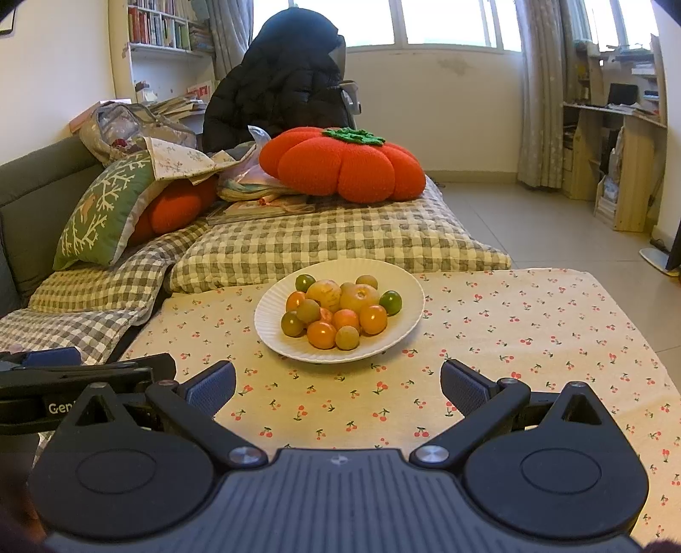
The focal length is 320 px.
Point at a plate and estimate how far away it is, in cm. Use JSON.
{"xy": [391, 277], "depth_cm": 43.4}
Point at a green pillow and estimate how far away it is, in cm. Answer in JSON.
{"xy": [102, 221], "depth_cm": 51.4}
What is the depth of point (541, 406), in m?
0.07
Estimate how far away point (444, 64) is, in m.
1.79
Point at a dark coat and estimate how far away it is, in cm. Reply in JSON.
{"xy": [284, 83], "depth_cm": 111.8}
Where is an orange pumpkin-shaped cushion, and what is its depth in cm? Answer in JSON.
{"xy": [353, 163], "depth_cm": 56.5}
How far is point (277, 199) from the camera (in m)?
0.71
